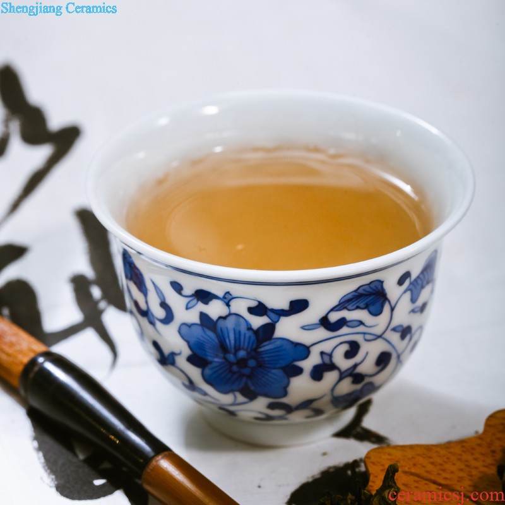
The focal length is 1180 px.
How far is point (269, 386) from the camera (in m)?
0.211
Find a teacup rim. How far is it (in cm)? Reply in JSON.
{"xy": [281, 275], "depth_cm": 19.4}
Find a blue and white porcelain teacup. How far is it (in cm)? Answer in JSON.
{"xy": [280, 315], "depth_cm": 20.1}
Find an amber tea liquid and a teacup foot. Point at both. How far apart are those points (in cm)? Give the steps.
Amber tea liquid: at (278, 209), depth ≈ 23.2 cm
Teacup foot: at (278, 429), depth ≈ 23.1 cm
Offset across the image ≈ 4.3 cm
Depth offset = 23.2 - 23.1 = 0.1 cm
Total distance = √(offset across the image² + depth offset²) = √(4.3² + 0.1²) = 4.3 cm
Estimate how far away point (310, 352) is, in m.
0.206
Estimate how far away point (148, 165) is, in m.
0.241
